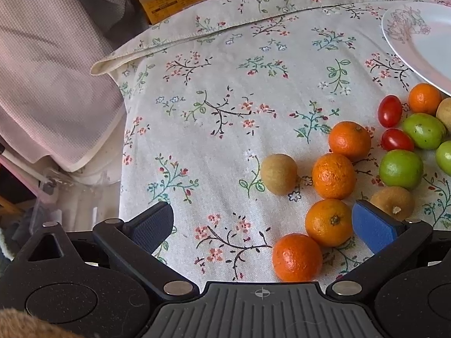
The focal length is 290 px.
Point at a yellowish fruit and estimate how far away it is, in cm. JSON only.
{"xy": [279, 168], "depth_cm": 19.5}
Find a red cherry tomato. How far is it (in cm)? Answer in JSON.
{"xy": [390, 107], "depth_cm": 21.8}
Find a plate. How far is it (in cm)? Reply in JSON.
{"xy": [448, 46], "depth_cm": 26.8}
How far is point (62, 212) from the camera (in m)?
0.59
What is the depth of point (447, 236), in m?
0.08
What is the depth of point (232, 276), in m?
0.18
